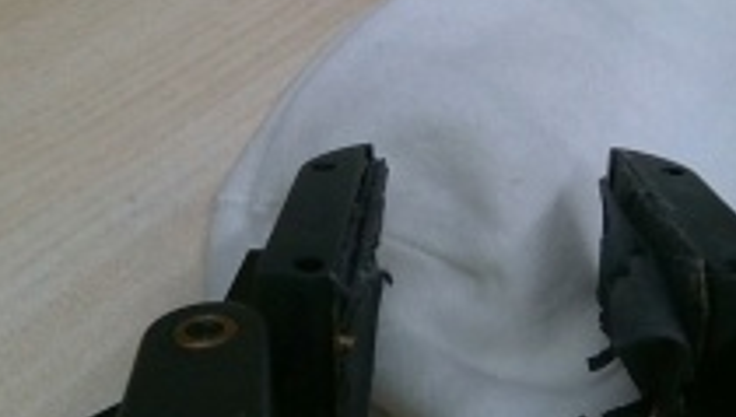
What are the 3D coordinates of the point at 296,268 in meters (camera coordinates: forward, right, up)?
(0.073, -0.007, -0.006)

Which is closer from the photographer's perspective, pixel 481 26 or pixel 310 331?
pixel 310 331

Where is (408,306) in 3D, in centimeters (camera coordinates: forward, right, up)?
(9.7, 0.5, -1.2)

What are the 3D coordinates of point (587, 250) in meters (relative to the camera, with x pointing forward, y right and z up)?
(0.102, 0.030, -0.006)

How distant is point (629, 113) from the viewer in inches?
4.74

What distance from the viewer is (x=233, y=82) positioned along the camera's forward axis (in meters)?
0.13

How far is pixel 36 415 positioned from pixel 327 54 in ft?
0.23

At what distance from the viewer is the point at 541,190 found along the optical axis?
10.5cm

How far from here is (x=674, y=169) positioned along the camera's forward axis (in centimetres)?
8.8

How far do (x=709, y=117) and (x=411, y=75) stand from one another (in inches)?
2.05

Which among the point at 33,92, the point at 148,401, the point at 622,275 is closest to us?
the point at 148,401

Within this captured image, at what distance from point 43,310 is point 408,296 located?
5.4 cm

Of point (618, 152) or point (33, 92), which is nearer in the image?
point (618, 152)

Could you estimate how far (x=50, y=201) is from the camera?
121mm

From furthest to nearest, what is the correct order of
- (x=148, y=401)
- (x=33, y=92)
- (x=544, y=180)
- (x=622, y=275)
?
(x=33, y=92), (x=544, y=180), (x=622, y=275), (x=148, y=401)

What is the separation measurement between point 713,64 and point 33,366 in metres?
0.12

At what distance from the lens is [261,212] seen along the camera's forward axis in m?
0.11

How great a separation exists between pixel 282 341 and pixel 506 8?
79 millimetres

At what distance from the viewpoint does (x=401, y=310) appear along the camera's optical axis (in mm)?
97

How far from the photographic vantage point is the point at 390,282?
0.10m

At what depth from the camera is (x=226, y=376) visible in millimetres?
63

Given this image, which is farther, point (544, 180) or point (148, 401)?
point (544, 180)
